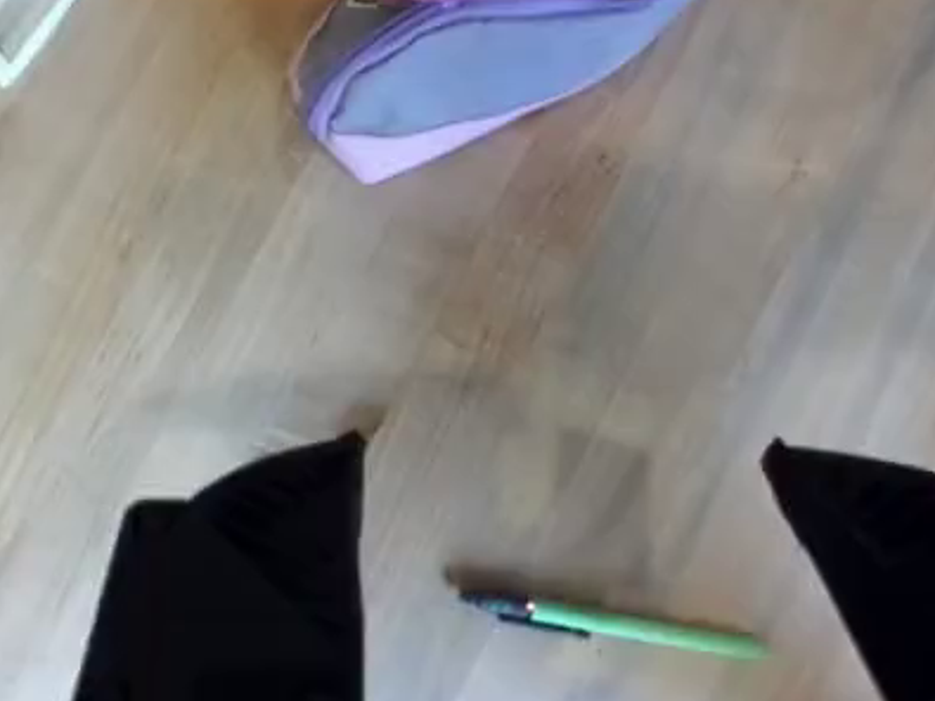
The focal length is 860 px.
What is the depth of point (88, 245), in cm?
41.6
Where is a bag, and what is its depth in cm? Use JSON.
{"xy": [417, 74], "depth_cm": 36.2}
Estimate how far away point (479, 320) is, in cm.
41.6
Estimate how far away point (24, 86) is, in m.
0.420
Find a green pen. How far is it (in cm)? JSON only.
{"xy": [524, 612], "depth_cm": 40.0}
